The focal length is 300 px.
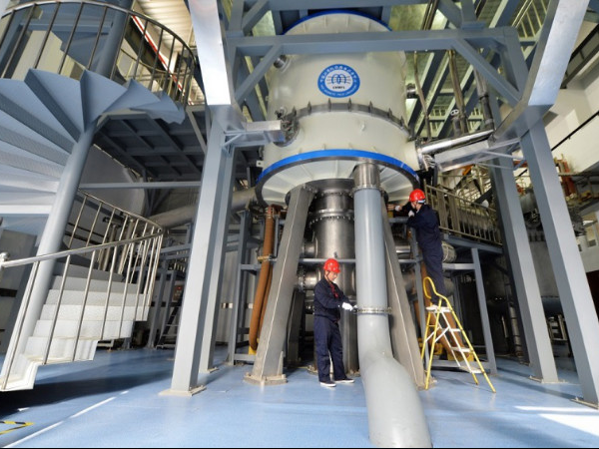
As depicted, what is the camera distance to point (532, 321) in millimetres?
3488

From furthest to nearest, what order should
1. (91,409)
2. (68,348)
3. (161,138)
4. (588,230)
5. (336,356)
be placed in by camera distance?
1. (588,230)
2. (161,138)
3. (336,356)
4. (68,348)
5. (91,409)

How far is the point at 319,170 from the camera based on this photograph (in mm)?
4131

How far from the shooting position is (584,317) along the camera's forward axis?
8.01 ft

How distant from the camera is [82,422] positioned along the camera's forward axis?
6.76ft

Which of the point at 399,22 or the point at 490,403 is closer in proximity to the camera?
the point at 490,403

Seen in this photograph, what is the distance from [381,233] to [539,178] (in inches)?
65.7

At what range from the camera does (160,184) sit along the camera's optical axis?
223 inches

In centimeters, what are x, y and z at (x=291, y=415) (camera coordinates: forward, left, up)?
(219, 6, -140)

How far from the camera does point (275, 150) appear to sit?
429 centimetres

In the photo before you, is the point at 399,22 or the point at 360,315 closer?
the point at 360,315

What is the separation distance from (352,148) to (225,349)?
601 centimetres

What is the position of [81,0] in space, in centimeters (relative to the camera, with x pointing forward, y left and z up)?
(422, 295, 305)

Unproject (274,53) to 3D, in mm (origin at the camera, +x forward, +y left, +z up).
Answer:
(3710, 303, 2111)

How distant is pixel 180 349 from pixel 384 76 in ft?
14.4

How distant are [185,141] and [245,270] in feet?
13.4

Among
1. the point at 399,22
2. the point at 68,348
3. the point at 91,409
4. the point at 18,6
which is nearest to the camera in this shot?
the point at 91,409

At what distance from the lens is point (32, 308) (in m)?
3.92

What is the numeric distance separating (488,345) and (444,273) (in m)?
1.35

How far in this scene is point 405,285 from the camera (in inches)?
182

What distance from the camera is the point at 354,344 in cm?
392

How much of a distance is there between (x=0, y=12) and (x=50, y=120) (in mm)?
1631

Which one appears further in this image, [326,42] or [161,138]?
[161,138]
